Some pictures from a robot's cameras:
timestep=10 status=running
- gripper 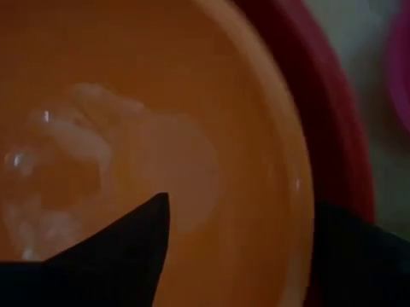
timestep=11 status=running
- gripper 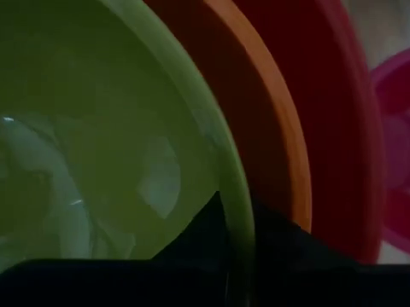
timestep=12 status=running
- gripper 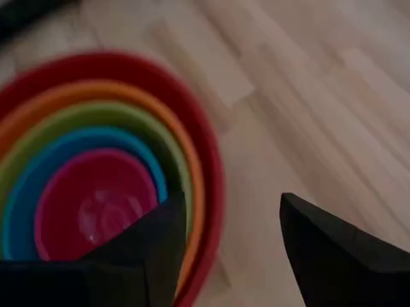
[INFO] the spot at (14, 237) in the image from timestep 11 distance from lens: 6.0 in
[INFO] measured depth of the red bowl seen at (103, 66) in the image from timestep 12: 10.1 in
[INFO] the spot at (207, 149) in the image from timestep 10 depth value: 5.2 in
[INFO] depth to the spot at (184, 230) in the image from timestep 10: 5.4 in
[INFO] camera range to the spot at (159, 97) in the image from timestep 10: 5.4 in
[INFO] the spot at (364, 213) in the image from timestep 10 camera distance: 4.1 in
